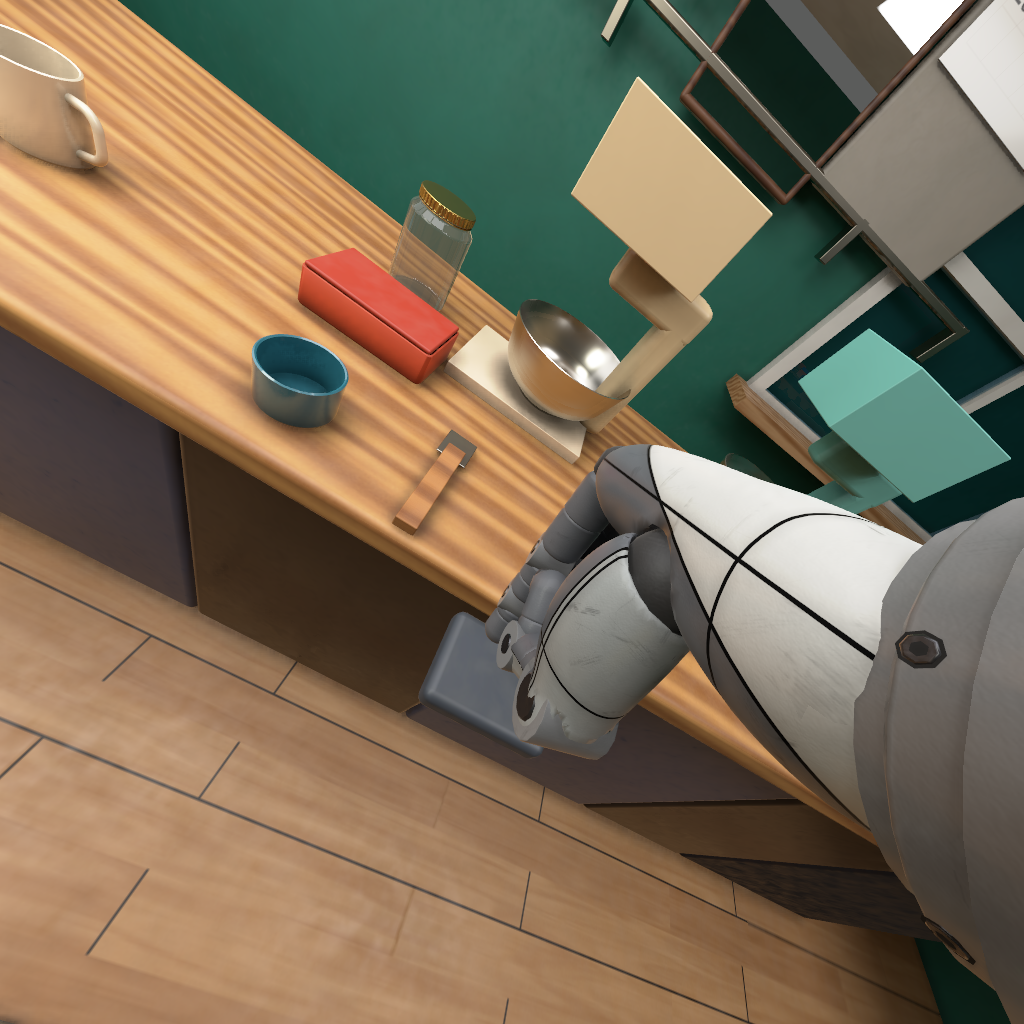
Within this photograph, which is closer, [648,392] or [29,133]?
[29,133]

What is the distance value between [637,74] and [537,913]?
9.854 ft

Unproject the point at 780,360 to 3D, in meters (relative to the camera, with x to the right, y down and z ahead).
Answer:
(1.431, -0.808, 2.022)

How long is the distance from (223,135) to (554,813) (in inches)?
75.83

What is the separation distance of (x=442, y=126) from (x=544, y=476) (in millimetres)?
2148

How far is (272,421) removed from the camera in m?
0.45

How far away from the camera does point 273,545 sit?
68.4cm

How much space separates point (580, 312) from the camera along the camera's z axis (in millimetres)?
2182

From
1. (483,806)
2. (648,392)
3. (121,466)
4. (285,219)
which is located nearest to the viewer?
(121,466)

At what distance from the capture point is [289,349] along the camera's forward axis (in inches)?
18.54

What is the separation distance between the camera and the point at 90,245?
0.45 meters

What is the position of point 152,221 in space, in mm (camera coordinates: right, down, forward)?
(-495, -400, 522)

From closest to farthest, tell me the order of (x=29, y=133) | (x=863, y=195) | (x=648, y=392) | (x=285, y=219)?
(x=29, y=133)
(x=285, y=219)
(x=863, y=195)
(x=648, y=392)

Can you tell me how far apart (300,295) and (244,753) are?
1055 millimetres

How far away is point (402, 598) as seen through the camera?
686 mm

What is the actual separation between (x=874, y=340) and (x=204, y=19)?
311.8 cm

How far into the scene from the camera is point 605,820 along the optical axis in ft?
4.34

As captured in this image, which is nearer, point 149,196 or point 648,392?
point 149,196

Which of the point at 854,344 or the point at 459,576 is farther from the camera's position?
the point at 854,344

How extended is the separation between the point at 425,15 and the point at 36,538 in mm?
2404

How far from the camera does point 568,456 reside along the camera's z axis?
73.9 centimetres

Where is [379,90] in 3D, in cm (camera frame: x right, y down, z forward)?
(-62.6, -199.0, 179.1)

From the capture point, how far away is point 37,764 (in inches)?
30.48
